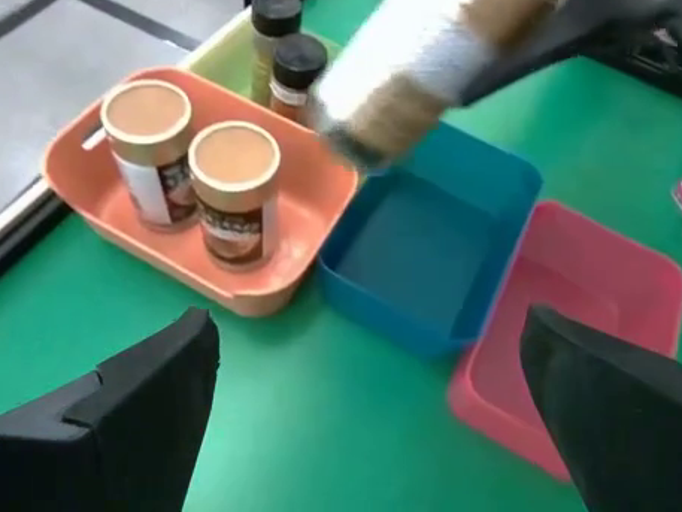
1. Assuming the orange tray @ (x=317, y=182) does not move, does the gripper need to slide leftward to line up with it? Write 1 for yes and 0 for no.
1
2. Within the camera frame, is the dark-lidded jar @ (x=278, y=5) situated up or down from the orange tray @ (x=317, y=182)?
up
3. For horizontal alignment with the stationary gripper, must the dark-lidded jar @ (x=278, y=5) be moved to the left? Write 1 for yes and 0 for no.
0
